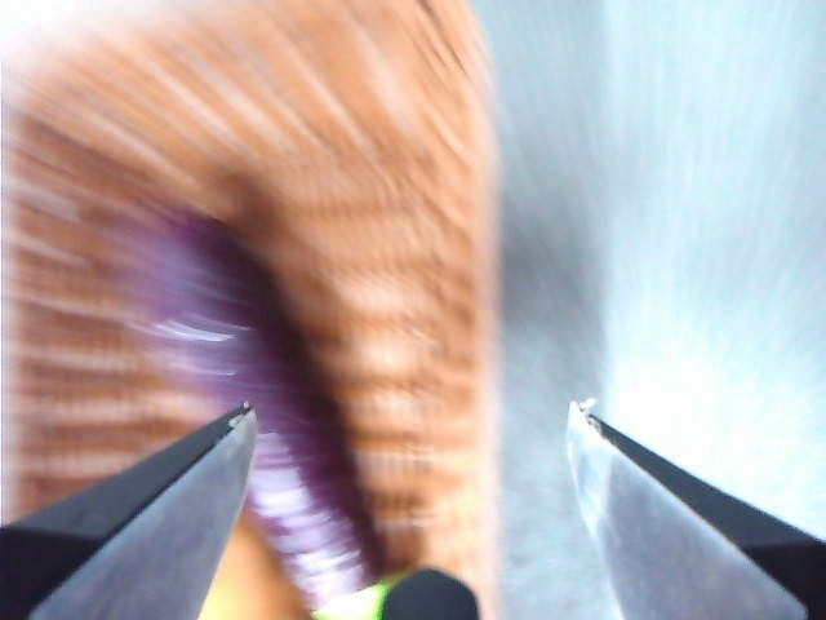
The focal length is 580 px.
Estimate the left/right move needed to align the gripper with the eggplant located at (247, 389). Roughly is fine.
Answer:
6 centimeters left
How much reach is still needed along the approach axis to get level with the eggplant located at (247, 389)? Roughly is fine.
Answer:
5 centimeters
